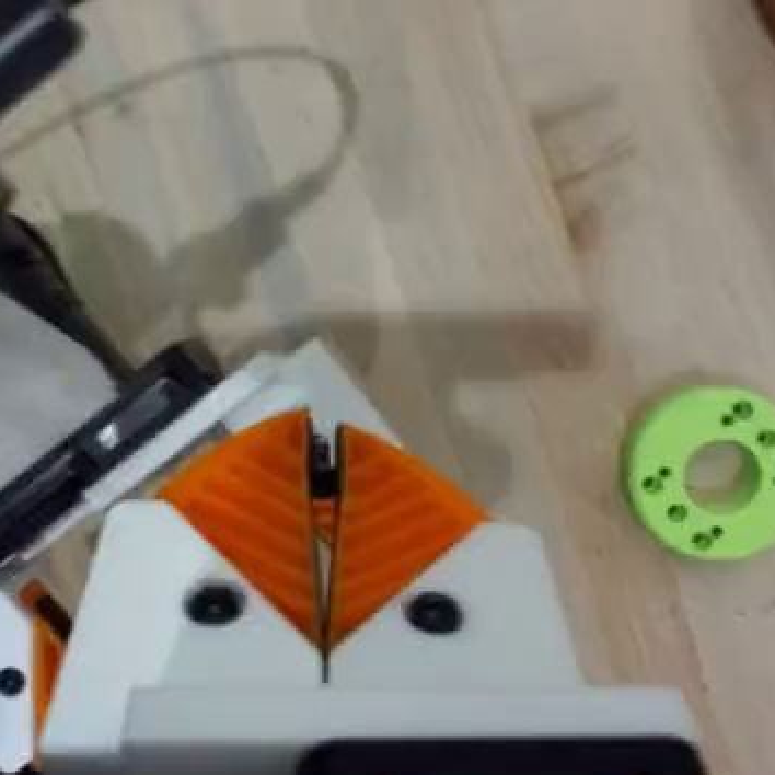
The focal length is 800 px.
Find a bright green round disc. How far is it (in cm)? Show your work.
Location: (721, 524)
Endpoints: (719, 388), (719, 559)
Apparent size = 559 − 388 = 171 px
Physical size ≈ 8.7 cm
Distance = focal length × physical size / apparent size = 800 × 8.7 / 171 = 40.7 cm
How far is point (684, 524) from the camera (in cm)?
40.4
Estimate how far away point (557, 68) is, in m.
0.409
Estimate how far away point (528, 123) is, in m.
0.412
